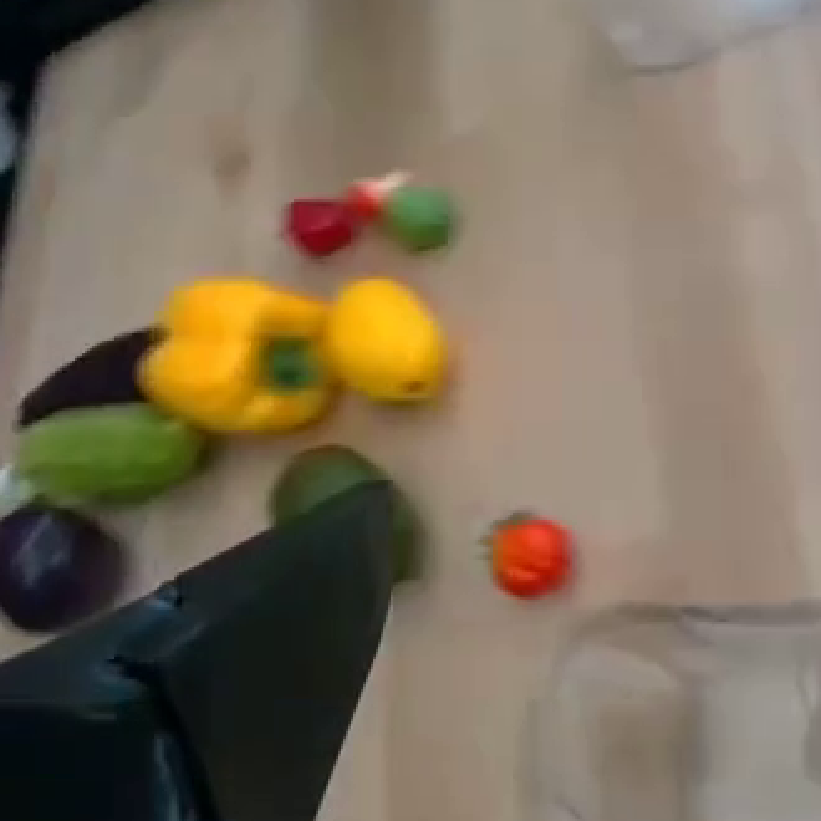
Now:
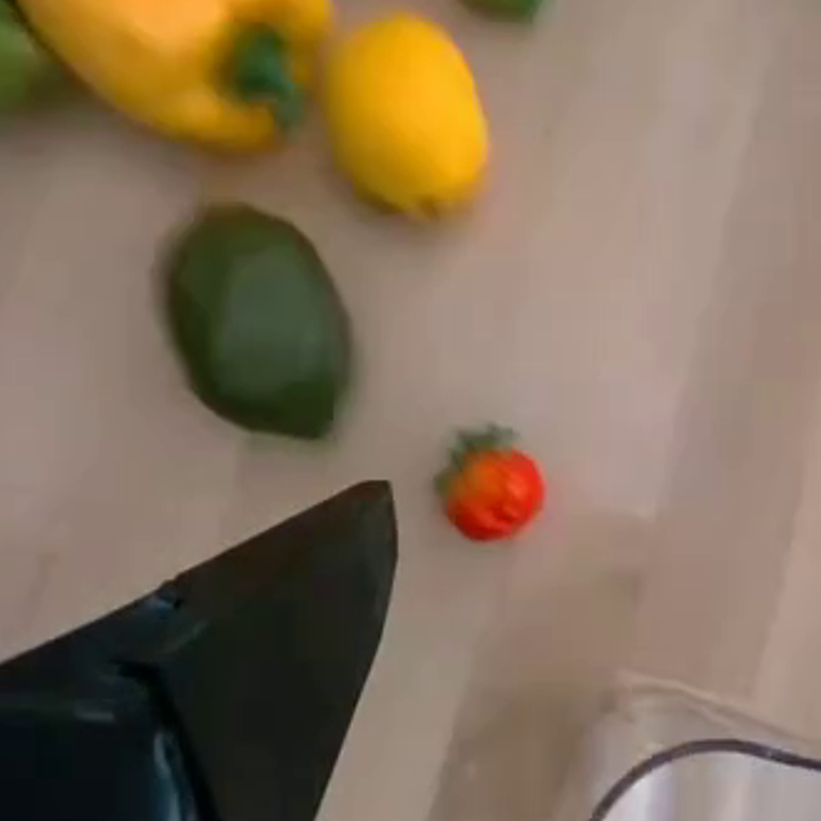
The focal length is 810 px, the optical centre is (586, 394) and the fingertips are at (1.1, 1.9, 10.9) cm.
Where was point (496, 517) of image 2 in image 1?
[534, 574]
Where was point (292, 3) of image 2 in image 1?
[288, 317]
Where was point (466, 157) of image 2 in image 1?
[422, 345]
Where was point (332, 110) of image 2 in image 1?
[335, 363]
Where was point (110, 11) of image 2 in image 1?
[191, 378]
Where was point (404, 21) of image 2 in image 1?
[353, 286]
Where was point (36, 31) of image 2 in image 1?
[174, 413]
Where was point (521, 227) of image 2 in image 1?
[492, 369]
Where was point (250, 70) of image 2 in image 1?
[281, 368]
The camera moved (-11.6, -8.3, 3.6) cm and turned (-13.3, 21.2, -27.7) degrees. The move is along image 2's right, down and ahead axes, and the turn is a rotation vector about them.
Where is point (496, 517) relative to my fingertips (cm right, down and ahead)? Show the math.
Match in image 1: (534, 574)
Lens distortion: small
Corrected for the turn = (534, 574) rotated by (13.3, -21.2, 27.7) degrees = (184, 272)
Shift in x = 184 - 496 = -312 px
Pixels from centre = 184 - 586 = -402 px
Depth = (focal length * move right - pixels from centre * move ahead) / shift = (810 * (-11.6) - (-402) * 3.6) / (-312) = (-9396 - (-1447.2)) / (-312) = -7948.8 / (-312) = 25.5 cm
Right of the camera = (x - centre x) * depth / focal length = (496 - 586) * 25.5 / 810 = -2.8 cm
Down from the camera = (y - centre y) * depth / focal length = (517 - 394) * 25.5 / 810 = 3.9 cm
Offset = (right, down, depth) - fingertips = (-2.8, 3.9, 25.5) - (1.1, 1.9, 10.9) = (-3.9, 2.0, 14.6) cm
Would the fingertips close on that exact spot? no
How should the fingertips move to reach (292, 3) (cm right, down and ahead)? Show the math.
Match in image 1: (288, 317)
Lens distortion: small
Corrected for the turn = (288, 317) rotated by (13.3, -21.2, 27.7) degrees = (-4, -184)
Shift in x = -4 - 292 = -296 px
Pixels from centre = -4 - 586 = -590 px
Depth = (focal length * move right - pixels from centre * move ahead) / shift = (810 * (-11.6) - (-590) * 3.6) / (-296) = (-9396 - (-2124)) / (-296) = -7272 / (-296) = 24.6 cm
Right of the camera = (x - centre x) * depth / focal length = (292 - 586) * 24.6 / 810 = -8.9 cm
Down from the camera = (y - centre y) * depth / focal length = (3 - 394) * 24.6 / 810 = -11.9 cm
Offset = (right, down, depth) - fingertips = (-8.9, -11.9, 24.6) - (1.1, 1.9, 10.9) = (-10.0, -13.8, 13.7) cm
Would the fingertips close on that exact spot? no
